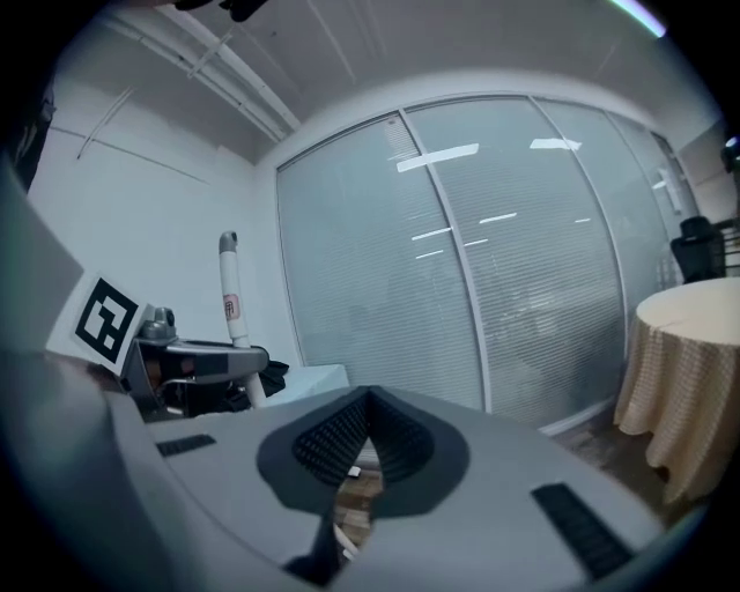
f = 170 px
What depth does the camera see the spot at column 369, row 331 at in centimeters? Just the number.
97.6
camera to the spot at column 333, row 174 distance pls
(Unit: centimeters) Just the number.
101.4
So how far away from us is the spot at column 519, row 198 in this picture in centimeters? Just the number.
68.6
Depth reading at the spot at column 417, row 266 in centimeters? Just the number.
88.7
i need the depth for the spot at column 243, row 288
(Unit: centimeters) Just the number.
107.0
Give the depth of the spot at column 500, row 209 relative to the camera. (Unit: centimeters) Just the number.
72.8
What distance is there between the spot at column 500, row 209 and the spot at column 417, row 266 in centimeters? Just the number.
54.7
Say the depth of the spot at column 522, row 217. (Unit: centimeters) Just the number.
69.3
